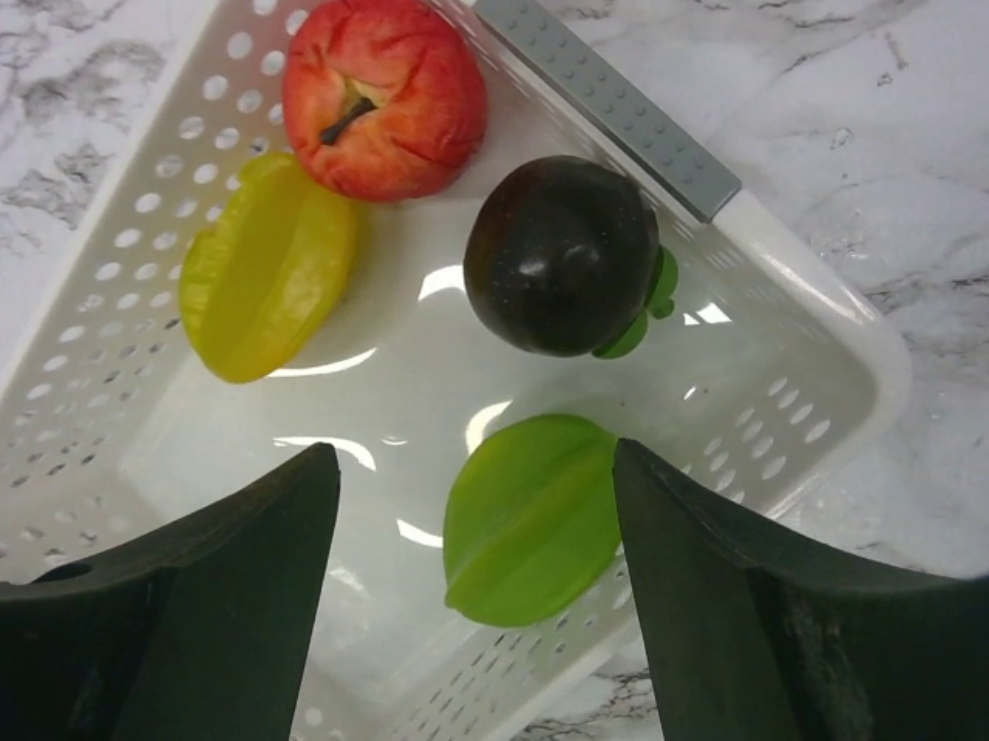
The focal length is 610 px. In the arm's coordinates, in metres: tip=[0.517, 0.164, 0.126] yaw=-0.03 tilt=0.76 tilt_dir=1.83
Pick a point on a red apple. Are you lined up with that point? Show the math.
Red apple: at (382, 88)
Where the gripper would land if lowered straight down: (547, 386)
Error right in the picture ≈ -0.037 m
Error up in the picture ≈ 0.098 m
Picture right, in the arm's axes = (cos(yaw), sin(yaw)) = (cos(-0.03), sin(-0.03)) = (1.000, -0.030)
Picture up, in the arm's axes = (-sin(yaw), cos(yaw)) = (0.030, 1.000)
Move = error right * picture right + error up * picture up = -0.037 * (1.000, -0.030) + 0.098 * (0.030, 1.000) = (-0.034, 0.099) m
Target = tip + move = (0.517, 0.164) + (-0.034, 0.099) = (0.483, 0.263) m
Distance to move = sqrt((-0.034)^2 + 0.099^2) = 0.105 m
Lined up (within 0.02 m)? 0.105 >= 0.02, so no
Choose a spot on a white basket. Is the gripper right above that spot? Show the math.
White basket: at (774, 374)
Where the gripper would land if lowered straight down: (547, 386)
Error right in the picture ≈ 0.085 m
Error up in the picture ≈ 0.008 m
Picture right, in the arm's axes = (cos(yaw), sin(yaw)) = (cos(-0.03), sin(-0.03)) = (1.000, -0.030)
Picture up, in the arm's axes = (-sin(yaw), cos(yaw)) = (0.030, 1.000)
Move = error right * picture right + error up * picture up = 0.085 * (1.000, -0.030) + 0.008 * (0.030, 1.000) = (0.085, 0.005) m
Target = tip + move = (0.517, 0.164) + (0.085, 0.005) = (0.602, 0.169) m
Distance to move = sqrt(0.085^2 + 0.005^2) = 0.085 m
Lined up (within 0.02 m)? 0.085 >= 0.02, so no
